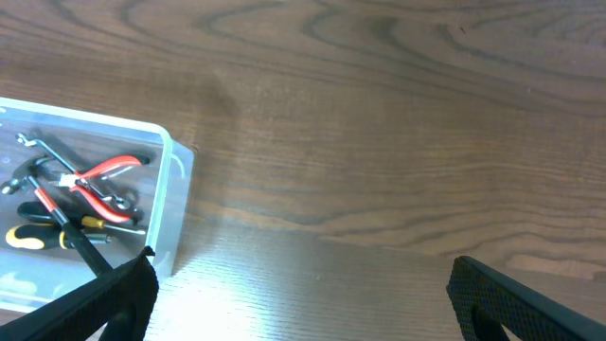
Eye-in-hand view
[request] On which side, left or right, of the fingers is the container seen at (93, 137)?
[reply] left
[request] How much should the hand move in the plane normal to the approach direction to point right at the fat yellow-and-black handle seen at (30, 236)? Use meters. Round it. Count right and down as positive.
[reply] (-0.31, 0.14)
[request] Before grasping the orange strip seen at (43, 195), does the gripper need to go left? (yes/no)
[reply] Yes.
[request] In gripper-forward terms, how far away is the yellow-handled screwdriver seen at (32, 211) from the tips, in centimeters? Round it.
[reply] 23
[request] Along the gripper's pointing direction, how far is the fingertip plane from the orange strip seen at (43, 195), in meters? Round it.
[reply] 0.23
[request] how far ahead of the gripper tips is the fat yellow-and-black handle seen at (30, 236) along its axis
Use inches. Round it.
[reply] 8
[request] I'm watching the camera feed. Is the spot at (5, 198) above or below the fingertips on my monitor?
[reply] Above.
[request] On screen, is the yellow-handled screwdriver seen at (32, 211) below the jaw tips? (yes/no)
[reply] No.
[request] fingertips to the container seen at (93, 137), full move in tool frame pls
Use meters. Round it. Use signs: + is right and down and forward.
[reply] (-0.26, 0.05, 0.29)
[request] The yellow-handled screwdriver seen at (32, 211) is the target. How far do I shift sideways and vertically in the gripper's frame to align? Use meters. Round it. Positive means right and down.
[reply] (-0.31, 0.12)
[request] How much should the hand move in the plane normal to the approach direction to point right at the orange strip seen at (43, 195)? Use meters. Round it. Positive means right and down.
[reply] (-0.30, 0.10)
